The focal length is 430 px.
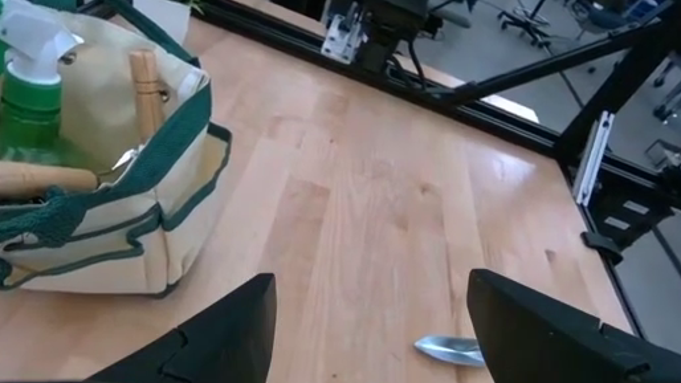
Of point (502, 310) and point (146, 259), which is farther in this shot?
point (146, 259)

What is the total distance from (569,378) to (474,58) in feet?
12.69

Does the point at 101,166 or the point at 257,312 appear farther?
the point at 101,166

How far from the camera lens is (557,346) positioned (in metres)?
0.07

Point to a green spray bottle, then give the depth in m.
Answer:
[28, 94], 0.249 m

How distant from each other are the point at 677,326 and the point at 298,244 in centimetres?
241.1

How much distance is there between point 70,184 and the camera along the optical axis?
8.42 inches

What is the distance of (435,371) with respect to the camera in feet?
1.15

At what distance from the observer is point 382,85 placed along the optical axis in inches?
27.34

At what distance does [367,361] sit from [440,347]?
7.2cm

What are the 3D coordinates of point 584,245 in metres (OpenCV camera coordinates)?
(0.326, 0.073, 0.575)

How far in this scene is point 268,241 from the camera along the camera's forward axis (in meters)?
0.39

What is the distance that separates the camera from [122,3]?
0.34 metres

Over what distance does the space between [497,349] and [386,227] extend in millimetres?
370

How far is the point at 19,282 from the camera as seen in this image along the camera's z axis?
21.1cm

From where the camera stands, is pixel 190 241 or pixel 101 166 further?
pixel 101 166

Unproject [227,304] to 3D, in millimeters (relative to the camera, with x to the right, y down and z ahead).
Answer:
(-23, 22, 84)

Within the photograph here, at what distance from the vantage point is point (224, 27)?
26.41 inches
